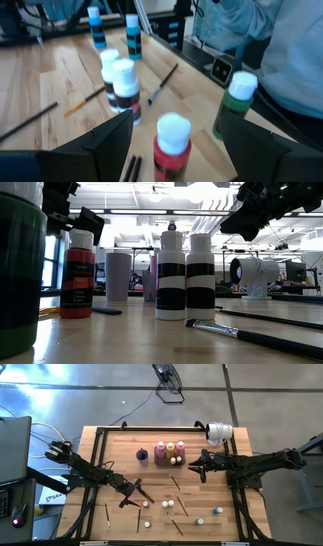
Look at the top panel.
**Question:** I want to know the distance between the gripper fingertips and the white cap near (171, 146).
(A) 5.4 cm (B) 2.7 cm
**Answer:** B

